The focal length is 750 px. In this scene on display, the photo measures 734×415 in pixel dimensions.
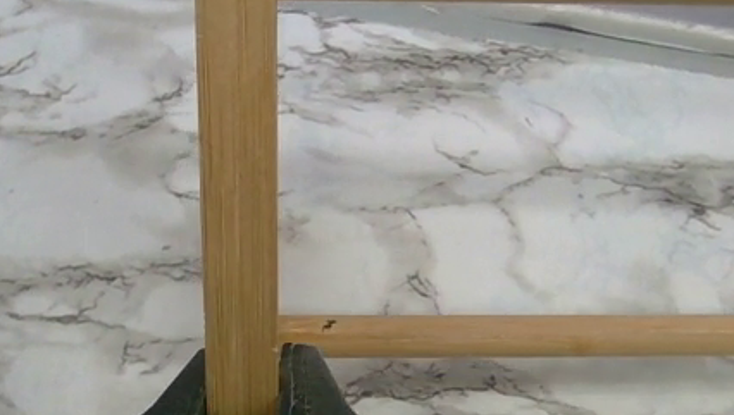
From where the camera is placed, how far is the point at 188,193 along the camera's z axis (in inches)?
12.96

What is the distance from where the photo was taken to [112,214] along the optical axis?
1.044 feet

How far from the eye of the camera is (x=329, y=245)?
0.323 metres

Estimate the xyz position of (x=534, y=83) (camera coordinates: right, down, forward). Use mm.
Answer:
(83, -62, 394)

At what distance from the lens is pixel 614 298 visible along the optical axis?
323 millimetres

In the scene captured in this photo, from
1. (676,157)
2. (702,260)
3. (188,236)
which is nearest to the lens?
(188,236)

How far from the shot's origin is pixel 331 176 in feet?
1.128

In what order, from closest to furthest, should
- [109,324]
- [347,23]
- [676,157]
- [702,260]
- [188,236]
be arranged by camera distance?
[109,324] < [188,236] < [702,260] < [676,157] < [347,23]

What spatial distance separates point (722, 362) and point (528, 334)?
8.4 centimetres

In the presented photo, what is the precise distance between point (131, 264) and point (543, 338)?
0.555 feet

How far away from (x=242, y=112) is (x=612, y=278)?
260 mm

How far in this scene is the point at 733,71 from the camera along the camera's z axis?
0.416 meters

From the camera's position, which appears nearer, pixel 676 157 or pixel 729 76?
pixel 676 157

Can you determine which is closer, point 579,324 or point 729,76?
point 579,324

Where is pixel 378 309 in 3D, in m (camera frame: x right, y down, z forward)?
(0.004, 0.042, 0.307)

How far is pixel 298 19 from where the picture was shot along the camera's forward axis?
0.404 meters

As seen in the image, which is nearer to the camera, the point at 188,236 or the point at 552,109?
the point at 188,236

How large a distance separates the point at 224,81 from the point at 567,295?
0.249 metres

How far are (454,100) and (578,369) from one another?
5.76 inches

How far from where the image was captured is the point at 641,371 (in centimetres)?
30.5

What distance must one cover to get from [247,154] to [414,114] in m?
0.273

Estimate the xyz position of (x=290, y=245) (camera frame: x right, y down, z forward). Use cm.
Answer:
(-3.4, 1.7, 32.0)

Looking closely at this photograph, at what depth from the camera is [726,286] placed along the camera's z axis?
33.4cm
